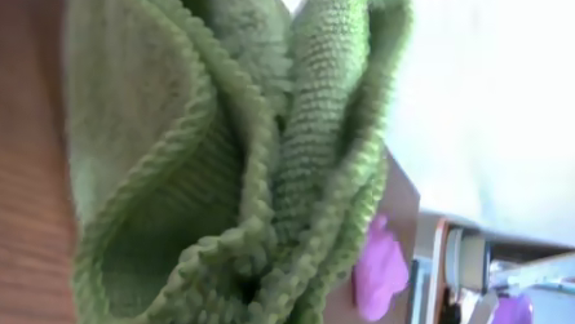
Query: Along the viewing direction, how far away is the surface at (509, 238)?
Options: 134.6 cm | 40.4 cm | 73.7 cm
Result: 134.6 cm
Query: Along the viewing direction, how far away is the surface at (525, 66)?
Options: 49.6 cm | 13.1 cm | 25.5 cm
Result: 49.6 cm
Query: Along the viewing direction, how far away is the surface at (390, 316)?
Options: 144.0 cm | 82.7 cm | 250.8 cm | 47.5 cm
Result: 82.7 cm
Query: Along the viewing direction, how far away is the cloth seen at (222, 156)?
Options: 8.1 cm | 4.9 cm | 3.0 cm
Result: 8.1 cm
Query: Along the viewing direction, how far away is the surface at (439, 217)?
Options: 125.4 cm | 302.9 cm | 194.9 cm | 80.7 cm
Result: 125.4 cm
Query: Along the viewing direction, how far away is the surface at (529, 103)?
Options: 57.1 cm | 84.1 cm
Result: 57.1 cm
